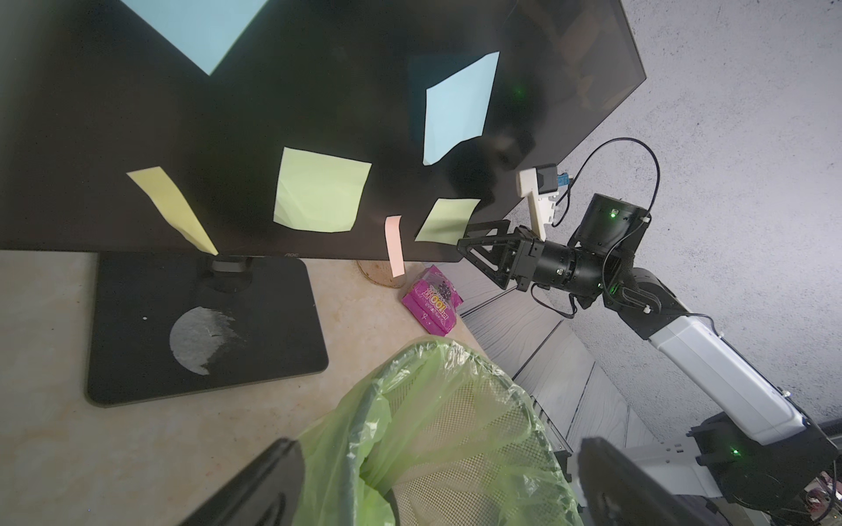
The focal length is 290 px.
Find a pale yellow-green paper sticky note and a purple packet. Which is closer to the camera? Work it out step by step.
Pale yellow-green paper sticky note: pixel (153, 179), depth: about 20.4 cm
Purple packet: pixel (431, 300), depth: about 66.3 cm
Compare the depths: 20.4 < 66.3
Answer: pale yellow-green paper sticky note
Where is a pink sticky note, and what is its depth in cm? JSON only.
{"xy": [393, 222], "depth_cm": 36.4}
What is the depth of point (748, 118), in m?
0.53
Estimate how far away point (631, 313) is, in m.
0.38
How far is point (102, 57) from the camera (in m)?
0.15
